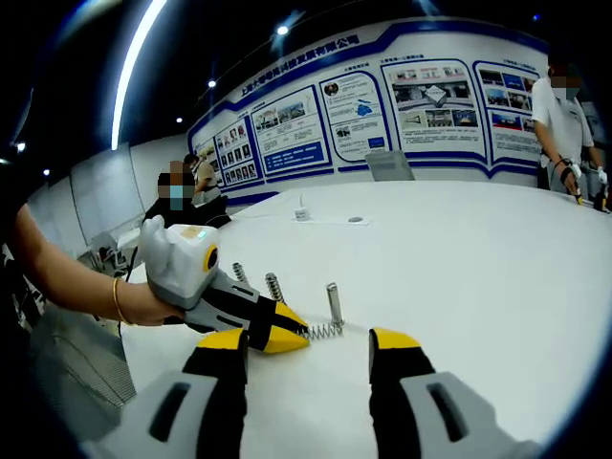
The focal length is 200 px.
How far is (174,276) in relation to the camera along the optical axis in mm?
140

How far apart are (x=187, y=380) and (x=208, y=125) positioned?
4.466 metres

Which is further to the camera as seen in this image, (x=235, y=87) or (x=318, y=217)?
(x=235, y=87)

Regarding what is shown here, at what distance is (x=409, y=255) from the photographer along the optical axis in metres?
0.324

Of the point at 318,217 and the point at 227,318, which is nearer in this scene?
the point at 227,318

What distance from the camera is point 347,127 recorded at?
6.688 feet

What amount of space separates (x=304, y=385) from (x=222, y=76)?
3917 millimetres

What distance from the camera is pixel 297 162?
2.640 metres

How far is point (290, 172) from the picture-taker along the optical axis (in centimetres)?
279.8

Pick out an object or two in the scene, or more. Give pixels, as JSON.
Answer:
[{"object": "long strip light", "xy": [131, 59]}]

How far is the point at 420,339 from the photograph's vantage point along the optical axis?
170mm

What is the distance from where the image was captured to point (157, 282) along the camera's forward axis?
13.9cm

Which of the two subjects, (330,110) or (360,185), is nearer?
(360,185)

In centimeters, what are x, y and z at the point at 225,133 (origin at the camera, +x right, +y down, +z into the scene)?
(-155.3, -189.8, 312.3)

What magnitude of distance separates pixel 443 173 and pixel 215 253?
2.229m

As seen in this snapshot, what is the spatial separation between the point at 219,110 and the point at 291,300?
3993mm

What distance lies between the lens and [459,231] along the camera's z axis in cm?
35.0

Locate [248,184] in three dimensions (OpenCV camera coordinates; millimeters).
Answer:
(-1099, -937, 3401)
